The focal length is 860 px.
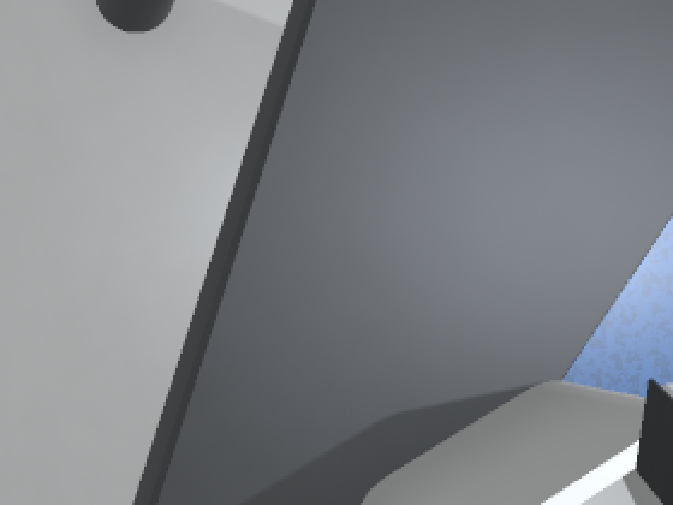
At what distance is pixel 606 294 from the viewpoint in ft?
0.917

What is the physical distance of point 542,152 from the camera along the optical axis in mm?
274

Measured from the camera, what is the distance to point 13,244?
0.911m

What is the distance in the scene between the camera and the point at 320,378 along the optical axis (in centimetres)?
24.9

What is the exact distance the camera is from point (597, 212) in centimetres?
27.9

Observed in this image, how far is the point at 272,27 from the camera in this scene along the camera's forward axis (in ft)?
3.330

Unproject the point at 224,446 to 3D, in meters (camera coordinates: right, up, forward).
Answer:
(-0.031, -0.054, 0.239)

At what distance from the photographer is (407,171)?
259 mm

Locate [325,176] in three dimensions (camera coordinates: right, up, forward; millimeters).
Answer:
(-3, 22, 251)

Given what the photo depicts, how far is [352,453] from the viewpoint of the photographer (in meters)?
0.251

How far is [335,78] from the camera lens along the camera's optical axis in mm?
253

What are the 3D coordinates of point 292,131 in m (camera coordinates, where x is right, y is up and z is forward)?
(-0.013, 0.035, 0.248)
